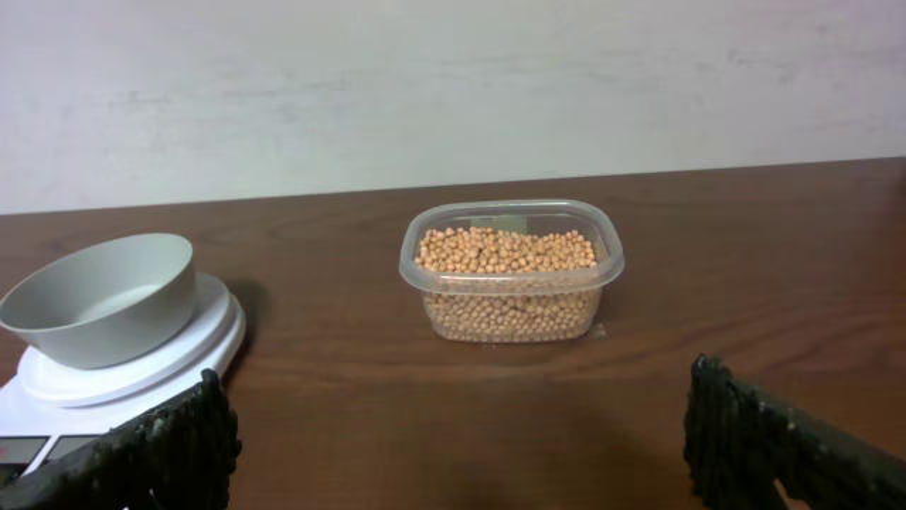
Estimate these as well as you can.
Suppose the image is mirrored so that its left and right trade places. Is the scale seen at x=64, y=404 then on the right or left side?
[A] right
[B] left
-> A
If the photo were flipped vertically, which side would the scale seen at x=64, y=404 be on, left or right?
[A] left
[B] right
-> A
